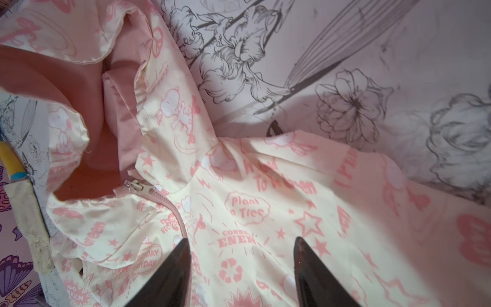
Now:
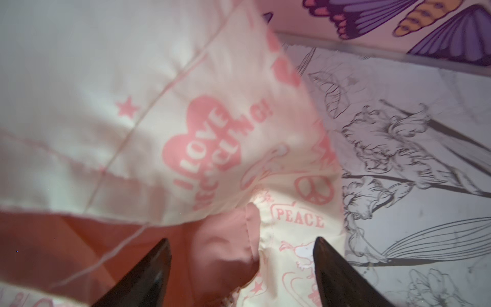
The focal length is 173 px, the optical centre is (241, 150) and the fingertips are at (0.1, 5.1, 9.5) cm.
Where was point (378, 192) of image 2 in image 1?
[264, 20]
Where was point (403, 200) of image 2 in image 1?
[292, 10]
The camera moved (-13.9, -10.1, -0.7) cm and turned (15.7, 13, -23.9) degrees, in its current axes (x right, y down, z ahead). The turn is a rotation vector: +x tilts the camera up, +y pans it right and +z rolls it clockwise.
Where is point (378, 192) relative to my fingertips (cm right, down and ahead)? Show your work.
In image 1: (264, 20)
Lens distortion: small
Corrected for the turn = (264, 20) rotated by (-15.7, -13, 23.9) degrees = (259, 93)
Disparity in x = 259 − 378 = -119 px
Pixels from centre = 259 − 241 = 18 px
Depth = (focal length × move right − pixels from centre × move ahead) / disparity = (173 × (-13.9) − 18 × (-0.7)) / (-119) = (-2404.7 − (-12.6)) / (-119) = -2392.1 / (-119) = 20.1 cm
Right of the camera ≈ 15.9 cm
Down from the camera ≈ 4.6 cm
From the fingertips = (right, down, depth) − fingertips = (15.9, 4.6, 20.1) − (0.1, 5.1, 9.5) = (15.8, -0.5, 10.6) cm
Between the fingers? no
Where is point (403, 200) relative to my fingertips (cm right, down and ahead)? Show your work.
In image 1: (292, 10)
Lens distortion: small
Corrected for the turn = (292, 10) rotated by (-15.7, -13, 23.9) degrees = (281, 98)
Disparity in x = 281 − 403 = -122 px
Pixels from centre = 281 − 241 = 40 px
Depth = (focal length × move right − pixels from centre × move ahead) / disparity = (173 × (-13.9) − 40 × (-0.7)) / (-122) = (-2404.7 − (-28)) / (-122) = -2376.7 / (-122) = 19.5 cm
Right of the camera ≈ 18.4 cm
Down from the camera ≈ 5.2 cm
From the fingertips = (right, down, depth) − fingertips = (18.4, 5.2, 19.5) − (0.1, 5.1, 9.5) = (18.3, 0.1, 10.0) cm
Between the fingers? no
